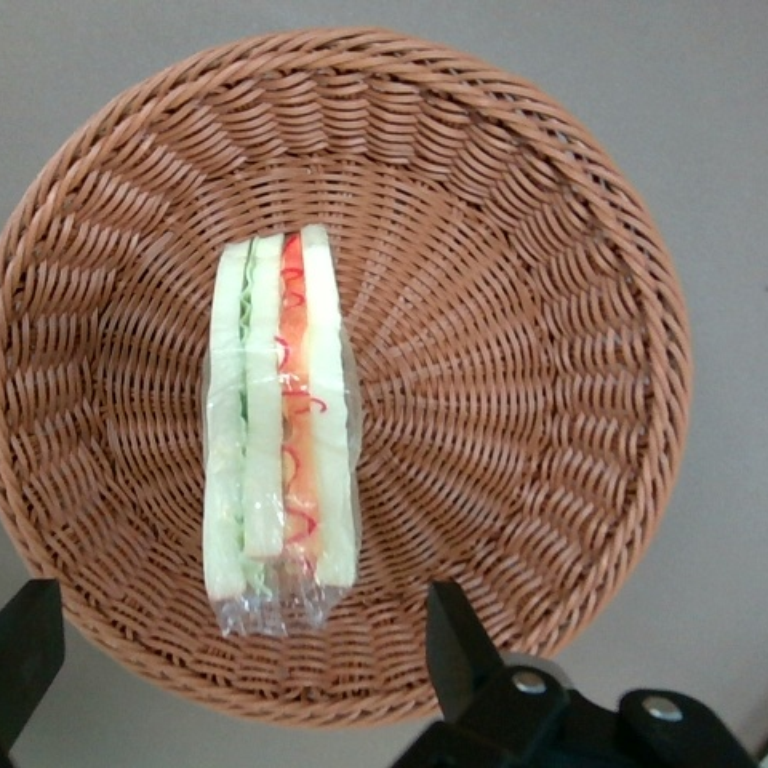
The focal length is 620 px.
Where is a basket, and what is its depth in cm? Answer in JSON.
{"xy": [532, 367], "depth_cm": 28.7}
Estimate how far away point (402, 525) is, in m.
0.307
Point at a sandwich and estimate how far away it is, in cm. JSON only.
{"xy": [274, 432], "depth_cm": 21.1}
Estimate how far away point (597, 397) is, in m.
0.268
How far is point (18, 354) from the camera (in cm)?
26.1
